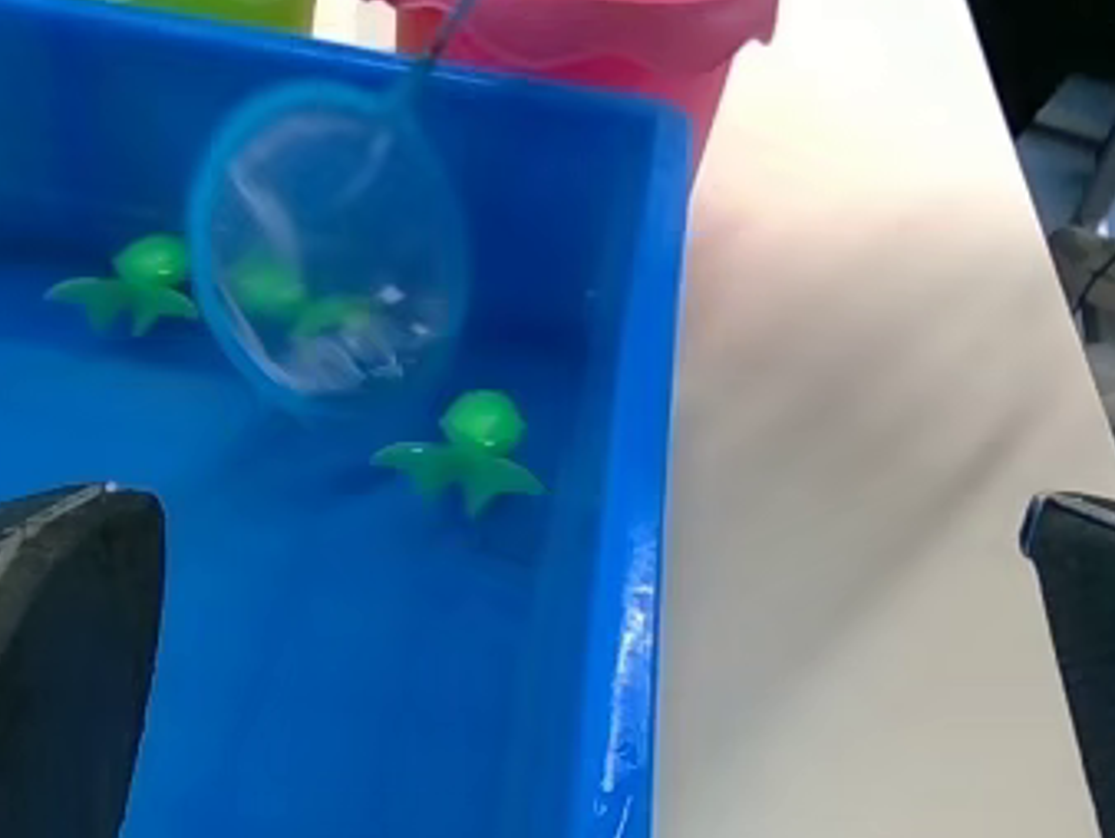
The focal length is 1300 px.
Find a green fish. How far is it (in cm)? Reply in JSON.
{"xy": [479, 427], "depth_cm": 29.7}
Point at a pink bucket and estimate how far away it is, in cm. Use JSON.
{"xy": [648, 4], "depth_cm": 32.0}
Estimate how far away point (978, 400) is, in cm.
39.8
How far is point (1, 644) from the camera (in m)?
0.066
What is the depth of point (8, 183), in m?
0.332
